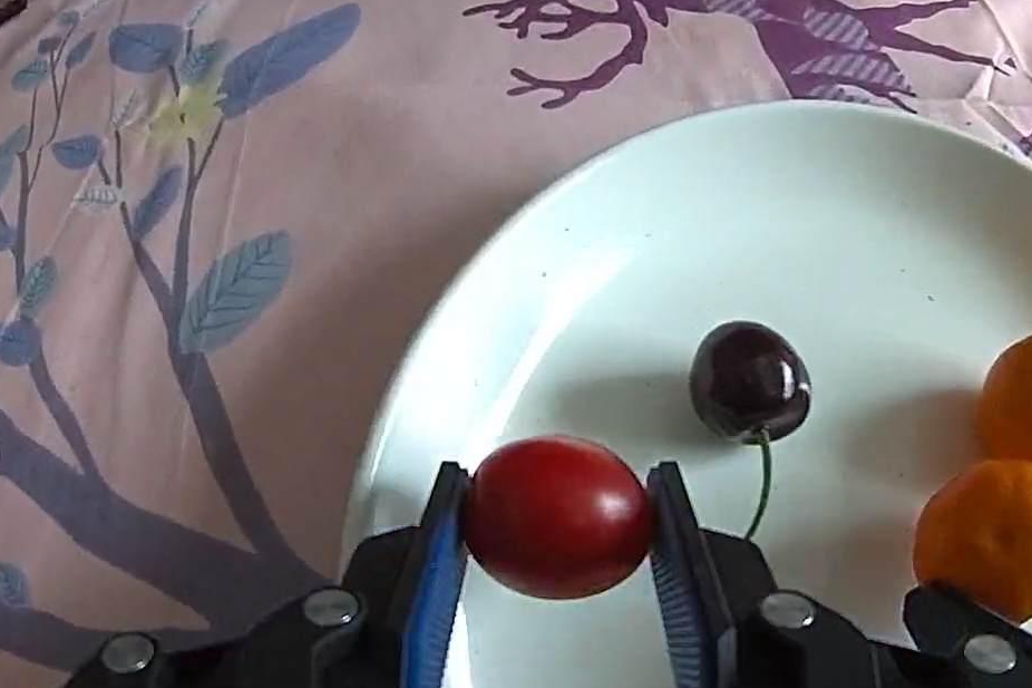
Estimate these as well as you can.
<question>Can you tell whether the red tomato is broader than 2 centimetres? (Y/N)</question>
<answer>Y</answer>
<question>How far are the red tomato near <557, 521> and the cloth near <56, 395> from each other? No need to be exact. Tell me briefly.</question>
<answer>Approximately 16 centimetres.</answer>
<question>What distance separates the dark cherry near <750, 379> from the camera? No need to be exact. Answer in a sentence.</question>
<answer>Its depth is about 14 centimetres.</answer>
